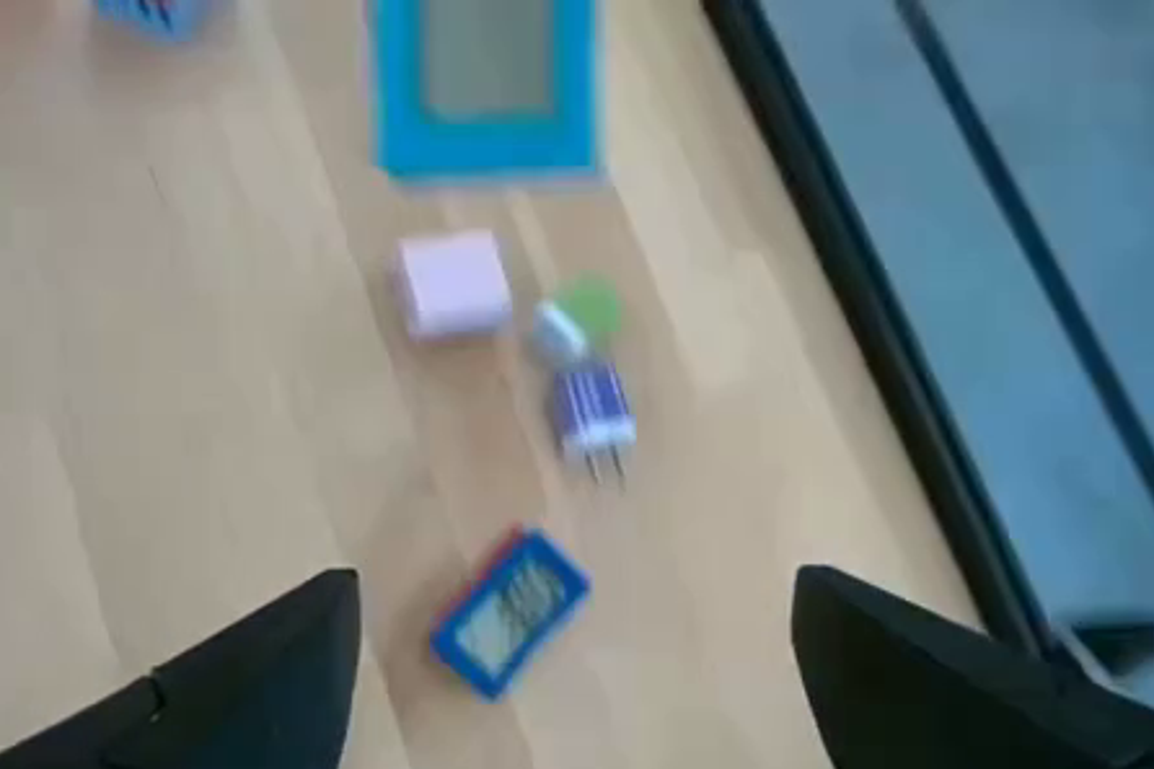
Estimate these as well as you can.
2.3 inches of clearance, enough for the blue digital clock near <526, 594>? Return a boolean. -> True
